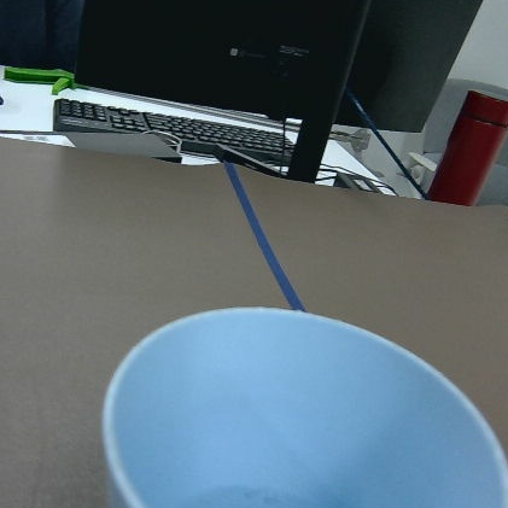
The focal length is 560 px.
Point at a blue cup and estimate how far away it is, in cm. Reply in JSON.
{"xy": [251, 412], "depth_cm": 19.5}
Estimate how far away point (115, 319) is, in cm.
31.9
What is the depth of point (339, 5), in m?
0.594
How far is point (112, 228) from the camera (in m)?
0.414
